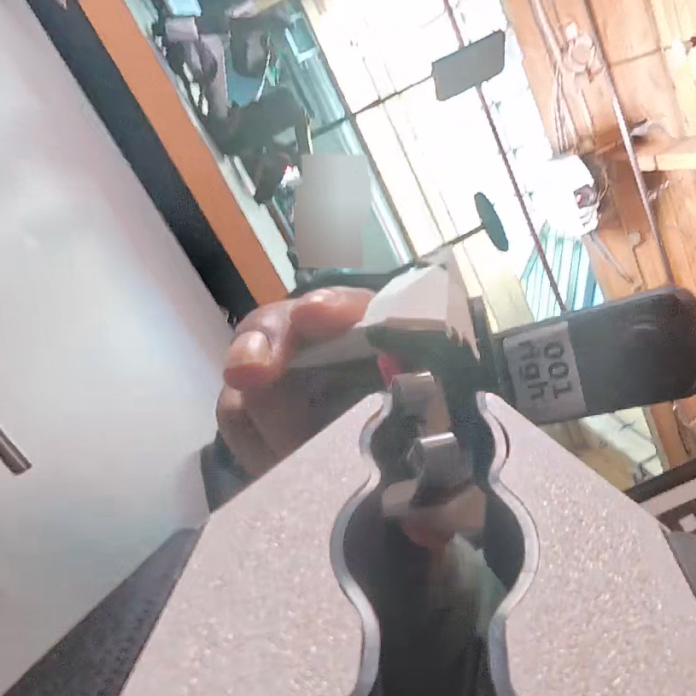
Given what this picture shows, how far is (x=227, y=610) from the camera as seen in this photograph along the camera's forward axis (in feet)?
0.265

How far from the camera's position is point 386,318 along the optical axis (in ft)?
0.499

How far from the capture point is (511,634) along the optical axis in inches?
2.88

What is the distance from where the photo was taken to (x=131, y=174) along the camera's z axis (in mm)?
633

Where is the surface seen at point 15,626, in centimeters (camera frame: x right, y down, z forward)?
(-7.5, 6.6, 16.0)

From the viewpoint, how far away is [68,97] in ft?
1.837

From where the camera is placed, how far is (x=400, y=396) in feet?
0.480

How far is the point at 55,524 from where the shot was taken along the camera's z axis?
0.202m

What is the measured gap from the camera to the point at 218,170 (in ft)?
2.138

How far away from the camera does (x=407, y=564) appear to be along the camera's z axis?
12.41 inches
